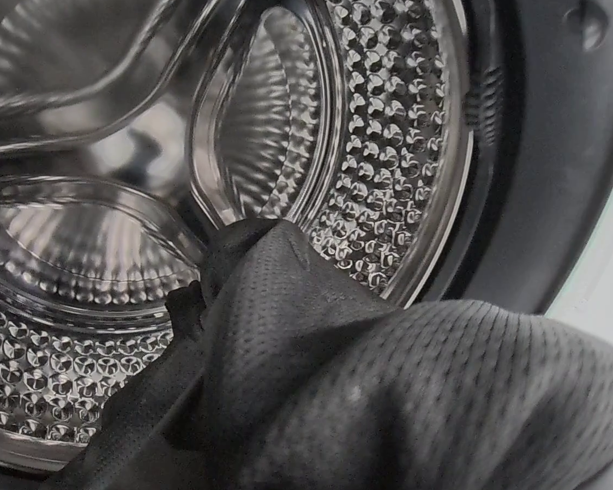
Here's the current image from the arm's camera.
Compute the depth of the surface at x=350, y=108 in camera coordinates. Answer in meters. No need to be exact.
0.34
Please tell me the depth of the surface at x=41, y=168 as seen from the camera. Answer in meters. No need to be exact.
0.18
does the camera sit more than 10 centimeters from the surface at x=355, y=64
Yep
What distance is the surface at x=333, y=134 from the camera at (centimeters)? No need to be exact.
37
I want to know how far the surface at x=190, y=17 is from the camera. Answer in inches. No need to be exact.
8
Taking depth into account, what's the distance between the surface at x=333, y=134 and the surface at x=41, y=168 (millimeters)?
345
